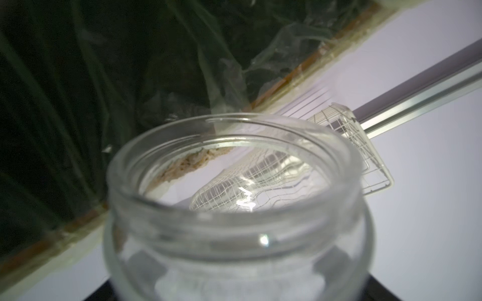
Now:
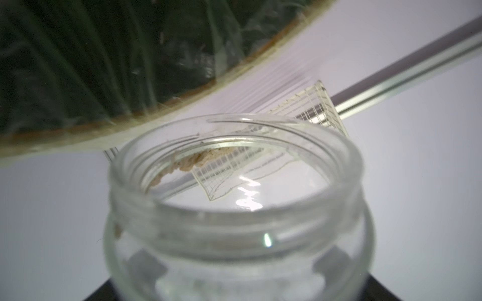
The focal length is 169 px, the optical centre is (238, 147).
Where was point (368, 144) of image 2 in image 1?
[404, 164]
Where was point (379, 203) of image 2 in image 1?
[425, 234]
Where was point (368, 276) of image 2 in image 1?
on the gripper
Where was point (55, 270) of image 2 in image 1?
out of view
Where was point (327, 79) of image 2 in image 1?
[345, 90]
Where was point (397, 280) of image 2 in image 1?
out of view
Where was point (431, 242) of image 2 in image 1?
out of view
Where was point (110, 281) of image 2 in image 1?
on the gripper
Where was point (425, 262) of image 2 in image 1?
out of view
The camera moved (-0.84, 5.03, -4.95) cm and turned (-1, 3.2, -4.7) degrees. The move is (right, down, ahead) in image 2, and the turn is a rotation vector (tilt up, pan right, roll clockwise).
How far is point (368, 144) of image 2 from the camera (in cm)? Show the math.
Match in image 1: (404, 164)
Lens distortion: small
Corrected for the turn = (404, 164) rotated by (1, -3.2, 4.7) degrees = (384, 173)
Disparity in y = 173 − 144 = 29 px
Pixels from centre = 173 − 147 = 26 px
Depth = (focal length × move down − pixels from centre × move ahead) ÷ disparity = (169 × 5.03 − 26 × (-4.95)) ÷ 29 = (850.07 − (-128.7)) ÷ 29 = 978.77 ÷ 29 = 33.8 cm
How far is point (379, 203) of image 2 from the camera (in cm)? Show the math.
Match in image 1: (425, 234)
Lens distortion: small, but non-square pixels can throw off triangulation
Depth by eye ≈ 36.6 cm
